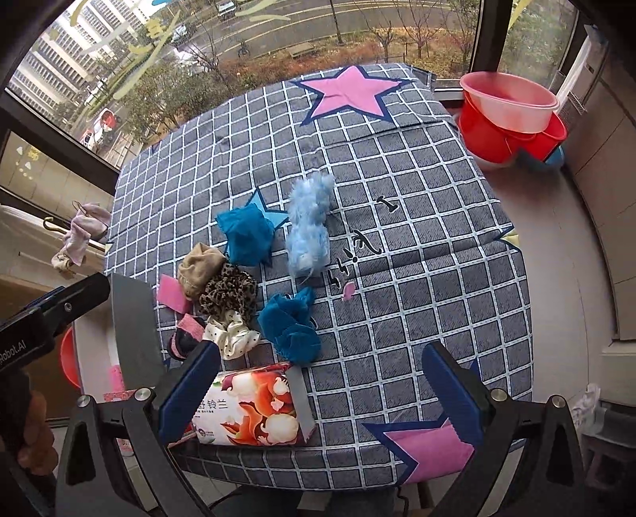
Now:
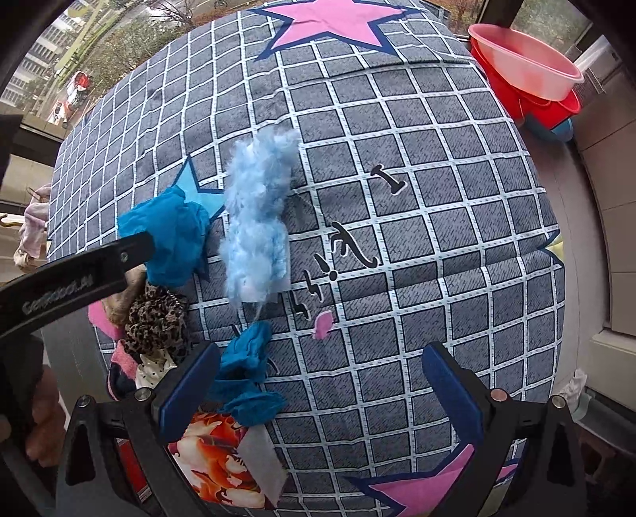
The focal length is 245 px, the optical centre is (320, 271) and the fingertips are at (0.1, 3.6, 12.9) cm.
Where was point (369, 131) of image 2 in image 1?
[375, 175]
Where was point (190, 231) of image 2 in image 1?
[265, 231]
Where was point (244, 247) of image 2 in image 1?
[303, 237]
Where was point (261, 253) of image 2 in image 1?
[314, 239]
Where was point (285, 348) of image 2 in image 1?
[323, 308]
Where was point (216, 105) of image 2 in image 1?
[275, 155]
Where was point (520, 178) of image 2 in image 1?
[476, 195]
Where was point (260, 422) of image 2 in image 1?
[301, 361]
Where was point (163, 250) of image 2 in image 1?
[249, 237]
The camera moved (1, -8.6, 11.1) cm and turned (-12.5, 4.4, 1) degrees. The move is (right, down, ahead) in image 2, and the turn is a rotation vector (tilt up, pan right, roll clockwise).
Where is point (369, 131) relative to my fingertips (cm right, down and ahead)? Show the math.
Match in image 1: (375, 175)
Lens distortion: too large to triangulate
Depth by eye ≈ 19.0 cm
Right of the camera ≈ 4.4 cm
Down from the camera ≈ -12.5 cm
Offset = (right, down, depth) - fingertips = (4.4, -12.5, 19.0) - (0.1, 3.6, 12.9) = (4.3, -16.1, 6.1) cm
Between the fingers? no
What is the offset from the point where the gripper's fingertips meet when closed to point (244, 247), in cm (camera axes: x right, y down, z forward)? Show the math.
Match in image 1: (303, 237)
Lens distortion: small
With the camera's turn undone = (303, 237) rotated by (12.5, -4.4, -1) degrees = (281, 180)
Disparity in y = 180 - 247 = -67 px
Pixels from centre = 180 - 271 = -91 px
Depth = (focal length × move down - pixels from centre × move ahead) / disparity = (245 × (-8.6) - (-91) × 11.1) / (-67) = (-2107 - (-1010.1)) / (-67) = -1096.9 / (-67) = 16.4 cm
Right of the camera ≈ -5.3 cm
Down from the camera ≈ -1.7 cm
Offset = (right, down, depth) - fingertips = (-5.3, -1.7, 16.4) - (0.1, 3.6, 12.9) = (-5.4, -5.3, 3.5) cm
Between the fingers? no
